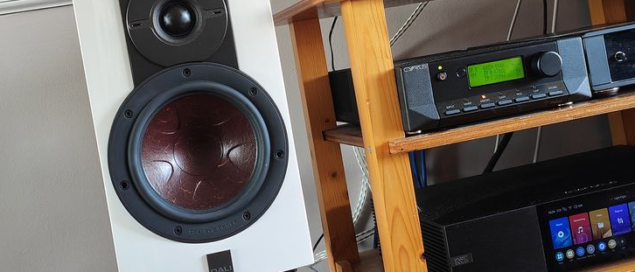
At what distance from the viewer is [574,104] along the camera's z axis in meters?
0.86

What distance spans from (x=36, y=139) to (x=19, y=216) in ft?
0.41

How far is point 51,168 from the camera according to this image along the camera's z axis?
126 cm

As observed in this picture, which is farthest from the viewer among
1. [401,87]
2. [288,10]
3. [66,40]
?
[66,40]

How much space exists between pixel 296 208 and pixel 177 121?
17 centimetres

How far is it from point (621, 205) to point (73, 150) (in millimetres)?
843

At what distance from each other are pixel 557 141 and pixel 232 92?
772 mm

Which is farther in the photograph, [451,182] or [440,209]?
[451,182]

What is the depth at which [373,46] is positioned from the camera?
0.83 metres

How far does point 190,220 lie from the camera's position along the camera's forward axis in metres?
0.87

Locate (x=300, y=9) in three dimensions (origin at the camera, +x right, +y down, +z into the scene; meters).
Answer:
(-0.02, -0.15, 0.94)

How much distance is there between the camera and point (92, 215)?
1.27 metres

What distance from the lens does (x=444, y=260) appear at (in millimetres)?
867

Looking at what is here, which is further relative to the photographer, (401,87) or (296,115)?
(296,115)

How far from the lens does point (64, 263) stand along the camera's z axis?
1.27 m

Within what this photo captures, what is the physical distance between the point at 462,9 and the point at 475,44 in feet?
0.22

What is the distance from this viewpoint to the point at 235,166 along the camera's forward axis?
90cm

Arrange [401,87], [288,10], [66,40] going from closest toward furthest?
[401,87] < [288,10] < [66,40]

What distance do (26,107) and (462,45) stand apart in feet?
2.45

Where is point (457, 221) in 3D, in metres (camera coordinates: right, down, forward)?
(0.16, 0.10, 0.86)

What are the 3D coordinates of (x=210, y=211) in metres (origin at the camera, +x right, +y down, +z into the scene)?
(-0.12, 0.08, 0.87)

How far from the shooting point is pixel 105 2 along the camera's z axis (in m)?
0.87

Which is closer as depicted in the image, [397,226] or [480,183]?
[397,226]
